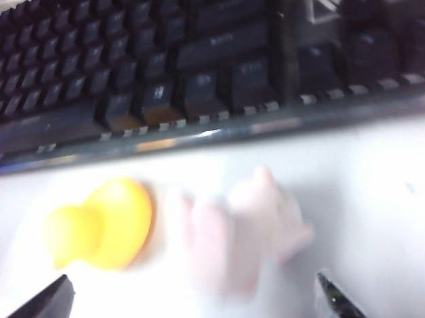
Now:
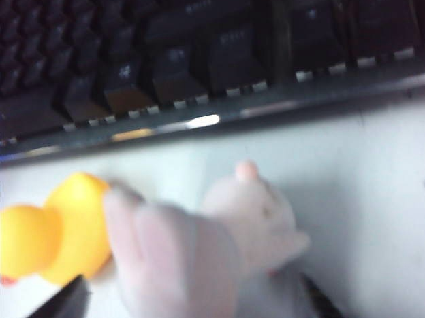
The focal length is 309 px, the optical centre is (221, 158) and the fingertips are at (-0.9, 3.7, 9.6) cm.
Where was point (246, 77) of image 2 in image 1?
[261, 99]
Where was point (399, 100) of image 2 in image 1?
[385, 118]
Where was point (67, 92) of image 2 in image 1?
[107, 106]
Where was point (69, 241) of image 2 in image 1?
[111, 233]
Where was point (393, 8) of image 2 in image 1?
[380, 49]
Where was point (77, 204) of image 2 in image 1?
[116, 203]
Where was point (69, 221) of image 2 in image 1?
[110, 217]
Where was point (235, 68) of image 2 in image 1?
[253, 92]
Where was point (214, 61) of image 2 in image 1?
[236, 86]
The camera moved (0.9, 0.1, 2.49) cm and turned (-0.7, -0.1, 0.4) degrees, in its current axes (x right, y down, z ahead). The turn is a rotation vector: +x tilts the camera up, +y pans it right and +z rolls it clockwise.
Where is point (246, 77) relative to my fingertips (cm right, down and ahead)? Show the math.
Same point in image 1: (261, 99)
Lens distortion: small
Corrected for the turn = (261, 99) rotated by (0.7, 0.1, -0.4) degrees = (261, 95)
Shift in y = 95 − 77 = 18 px
Pixels from centre = 95 − 158 = -63 px
Depth = (focal length × move down − pixels from centre × move ahead) / shift = (309 × 0.1 − (-63) × 2.49) / 18 = (30.9 − (-156.87)) / 18 = 187.77 / 18 = 10.4 cm
Right of the camera = (x − centre x) × depth / focal length = (246 − 221) × 10.4 / 309 = 0.8 cm
Down from the camera = (y − centre y) × depth / focal length = (77 − 158) × 10.4 / 309 = -2.7 cm
Offset = (right, down, depth) − fingertips = (0.8, -2.7, 10.4) − (-0.9, 3.7, 9.6) = (1.7, -6.4, 0.8) cm
Would closing now pinch that exact spot? no
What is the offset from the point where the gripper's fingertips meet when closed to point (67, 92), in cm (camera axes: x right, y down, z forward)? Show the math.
Same point in image 1: (107, 106)
Lens distortion: small
Corrected for the turn = (107, 106) rotated by (0.7, 0.1, -0.4) degrees = (107, 103)
Shift in x = 107 − 67 = 40 px
Pixels from centre = 107 − 221 = -114 px
Depth = (focal length × move right − pixels from centre × move ahead) / shift = (309 × 0.9 − (-114) × 2.49) / 40 = (278.1 − (-283.86)) / 40 = 561.96 / 40 = 14.0 cm
Right of the camera = (x − centre x) × depth / focal length = (67 − 221) × 14.0 / 309 = -7.0 cm
Down from the camera = (y − centre y) × depth / focal length = (92 − 158) × 14.0 / 309 = -3.0 cm
Offset = (right, down, depth) − fingertips = (-7.0, -3.0, 14.0) − (-0.9, 3.7, 9.6) = (-6.1, -6.7, 4.4) cm
Would closing now pinch that exact spot? no
